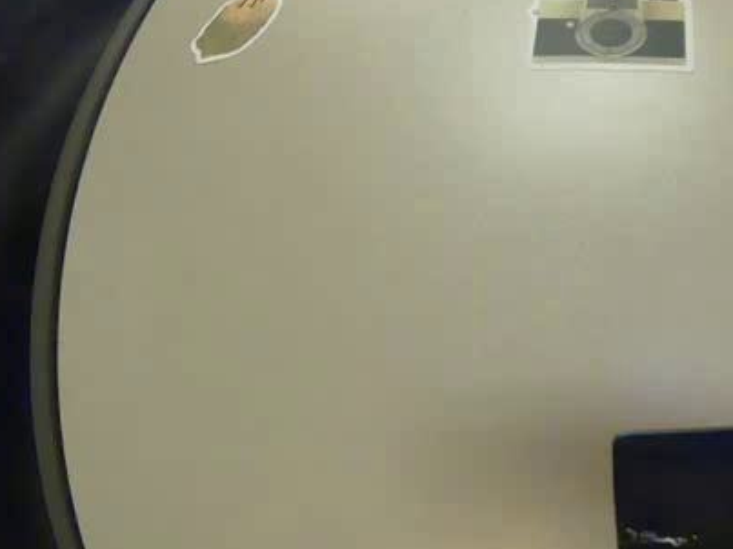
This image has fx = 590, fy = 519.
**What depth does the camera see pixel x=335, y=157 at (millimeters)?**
165 mm from the camera.

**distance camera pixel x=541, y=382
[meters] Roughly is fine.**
0.13 m, roughly.

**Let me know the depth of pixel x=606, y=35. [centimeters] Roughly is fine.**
That's 14 cm.

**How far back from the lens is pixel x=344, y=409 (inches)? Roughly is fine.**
About 6 in from the camera.

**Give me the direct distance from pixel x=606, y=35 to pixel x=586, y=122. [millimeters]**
Somewhere around 34 mm.

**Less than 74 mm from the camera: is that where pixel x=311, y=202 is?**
no

